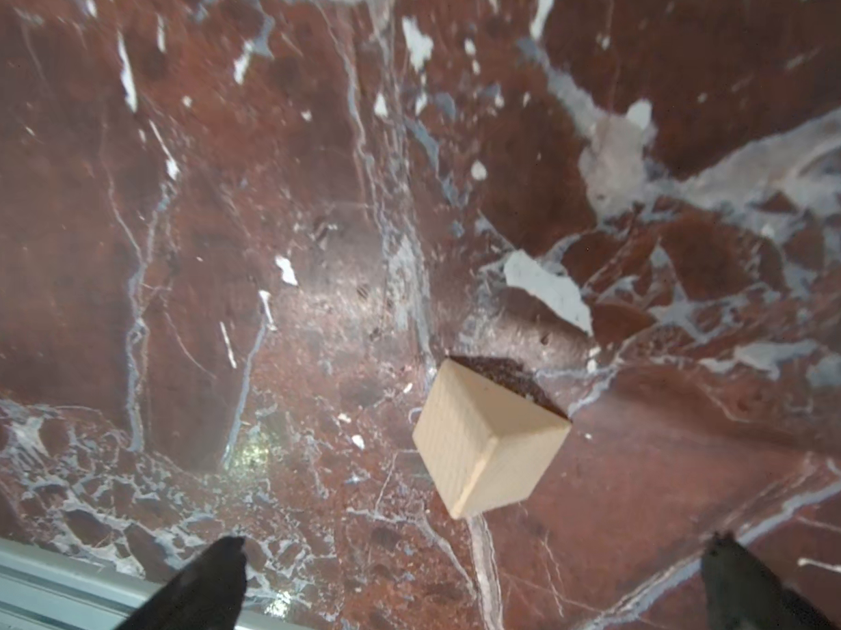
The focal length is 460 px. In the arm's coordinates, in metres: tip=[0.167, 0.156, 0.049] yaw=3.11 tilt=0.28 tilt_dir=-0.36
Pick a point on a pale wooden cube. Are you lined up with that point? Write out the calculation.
Pale wooden cube: pixel (488, 439)
Spot straight below the gripper: (489, 475)
Gap right in the image ≈ 0.000 m
Gap up in the image ≈ 0.010 m
Image right, in the arm's axes = (cos(yaw), sin(yaw)) = (cos(3.11), sin(3.11)) = (-1.000, 0.032)
Image up, in the arm's axes = (-sin(yaw), cos(yaw)) = (-0.032, -1.000)
Move = gap right × image right + gap up × image up = 0.000 × (-1.000, 0.032) + 0.010 × (-0.032, -1.000) = (0.000, -0.010) m
Goal = tip + move = (0.167, 0.156) + (0.000, -0.010) = (0.167, 0.146) m
Length of the move = √(0.000² + (-0.010)²) = 0.010 m
Lined up (within 0.02 m)? 0.010 < 0.02, so yes
